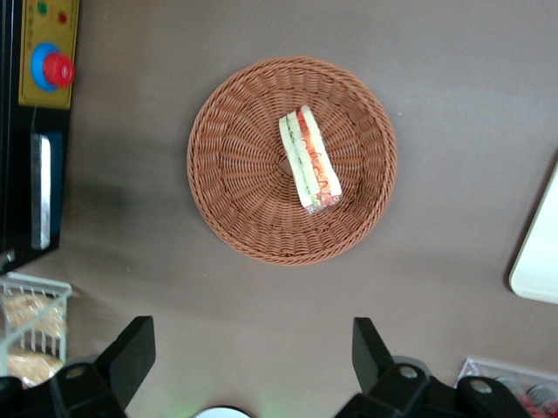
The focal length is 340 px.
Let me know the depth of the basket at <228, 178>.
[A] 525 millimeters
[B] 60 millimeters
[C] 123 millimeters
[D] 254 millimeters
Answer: A
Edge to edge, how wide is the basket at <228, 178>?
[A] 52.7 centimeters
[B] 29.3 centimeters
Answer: B
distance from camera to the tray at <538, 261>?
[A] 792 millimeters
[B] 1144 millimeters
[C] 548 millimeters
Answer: C
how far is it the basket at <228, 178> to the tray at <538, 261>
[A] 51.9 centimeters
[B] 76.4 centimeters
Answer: A
